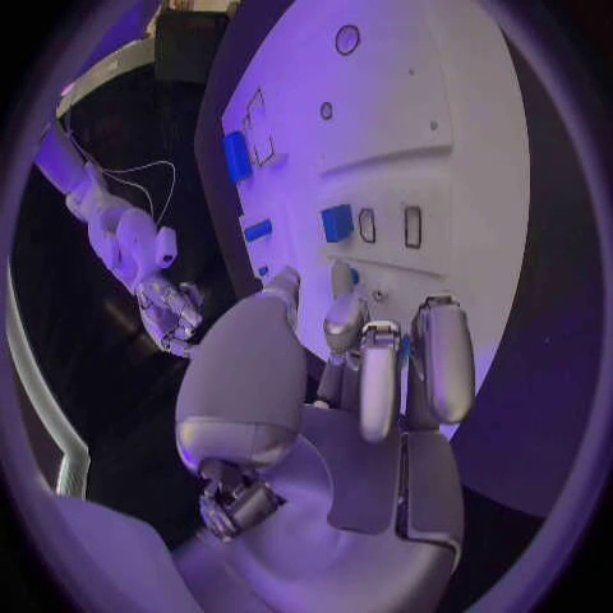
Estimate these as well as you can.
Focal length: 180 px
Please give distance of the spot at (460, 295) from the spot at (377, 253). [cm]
7.0 centimeters

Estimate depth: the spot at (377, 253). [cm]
13.0 centimeters

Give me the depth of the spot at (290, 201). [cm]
18.5 centimeters

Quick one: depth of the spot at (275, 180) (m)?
0.191 meters

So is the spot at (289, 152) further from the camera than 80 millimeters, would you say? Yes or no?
yes

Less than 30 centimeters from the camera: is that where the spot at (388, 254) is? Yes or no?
yes

